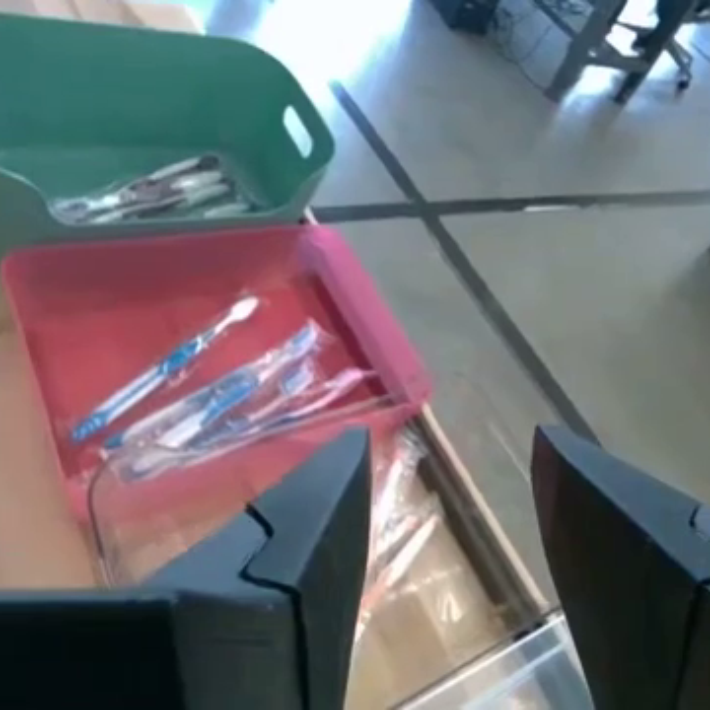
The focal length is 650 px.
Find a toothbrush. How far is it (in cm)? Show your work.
Position in the image: (146, 383)
Endpoints: (73, 437), (256, 300)
Size in pixels = √((256 − 73)² + (437 − 300)²) = 229 px
Real size ≈ 17.5 cm
Depth = focal length × real size ÷ size in pixels = 650 × 17.5 ÷ 229 = 49.7 cm
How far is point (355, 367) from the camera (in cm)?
53.5
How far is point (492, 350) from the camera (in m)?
1.936
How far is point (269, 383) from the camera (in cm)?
48.1
